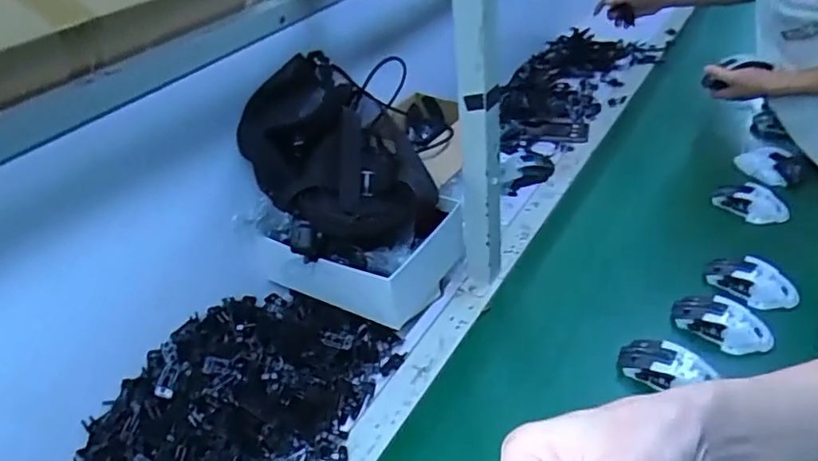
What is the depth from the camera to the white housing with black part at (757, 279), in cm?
78.3
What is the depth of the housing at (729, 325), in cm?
72.9
